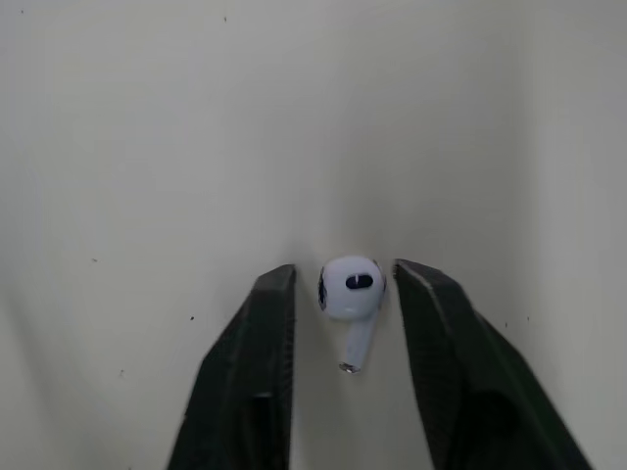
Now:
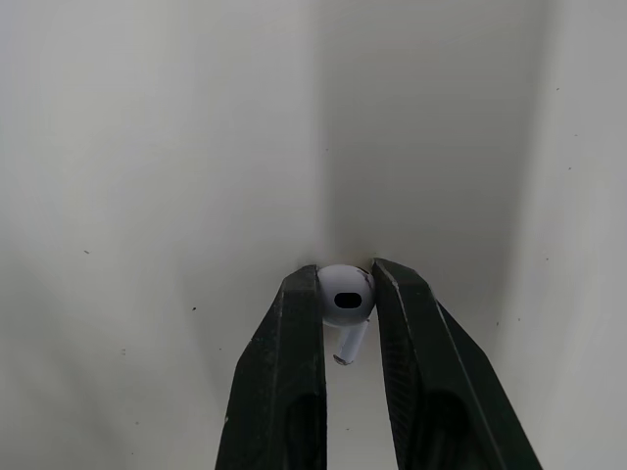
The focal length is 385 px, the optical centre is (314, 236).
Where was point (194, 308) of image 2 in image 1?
[191, 313]
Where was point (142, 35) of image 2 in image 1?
[155, 52]
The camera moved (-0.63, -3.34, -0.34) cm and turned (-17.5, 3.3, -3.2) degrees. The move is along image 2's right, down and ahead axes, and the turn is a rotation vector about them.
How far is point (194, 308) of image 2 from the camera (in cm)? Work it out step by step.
Match in image 1: (191, 313)
Lens distortion: small
With the camera's turn undone = (191, 313) rotated by (17.5, -3.3, 3.2) degrees = (167, 187)
Shift in y = 187 - 308 = -121 px
Pixels from centre = 187 - 236 = -49 px
Depth = (focal length · move down - pixels from centre · move ahead) / shift = (385 · (-3.34) - (-49) · (-0.34)) / (-121) = (-1285.9 - 16.66) / (-121) = -1302.56 / (-121) = 10.8 cm
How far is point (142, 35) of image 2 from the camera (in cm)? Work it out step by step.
Match in image 1: (155, 52)
Lens distortion: small
With the camera's turn undone = (155, 52) rotated by (17.5, -3.3, 3.2) degrees = (103, -146)
Shift in y = -146 - 35 = -181 px
Pixels from centre = -146 - 236 = -382 px
Depth = (focal length · move down - pixels from centre · move ahead) / shift = (385 · (-3.34) - (-382) · (-0.34)) / (-181) = (-1285.9 - 129.88) / (-181) = -1415.78 / (-181) = 7.8 cm
